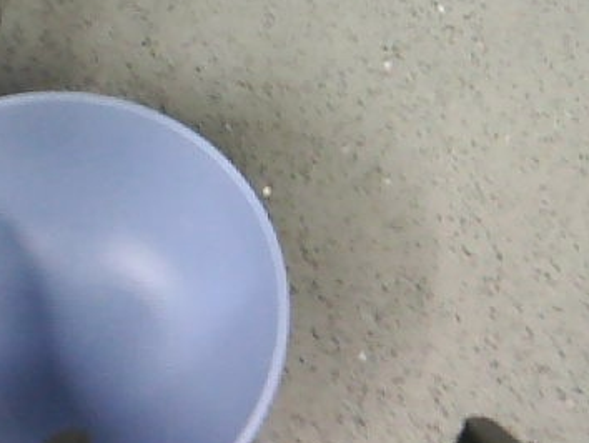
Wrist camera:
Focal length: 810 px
Depth-wise, which is further back, the point at (282, 37) or the point at (217, 190)?
Options: the point at (217, 190) | the point at (282, 37)
Answer: the point at (282, 37)
distance from camera to the point at (380, 4)?
Options: 38.9 cm | 8.4 cm | 18.1 cm
Answer: 38.9 cm
How far back from the lens is the point at (138, 417)?
Options: 29.0 cm | 14.8 cm
Answer: 29.0 cm
distance camera the point at (172, 182)
Options: 56.0 cm | 28.9 cm | 14.9 cm | 108.5 cm
Answer: 28.9 cm
the depth at the point at (225, 287)?
Options: 28.9 cm | 180.5 cm | 98.0 cm | 53.2 cm
Answer: 28.9 cm
Looking at this photo, what's the depth of the point at (17, 350)?
Options: 62.0 cm | 30.4 cm
Answer: 30.4 cm
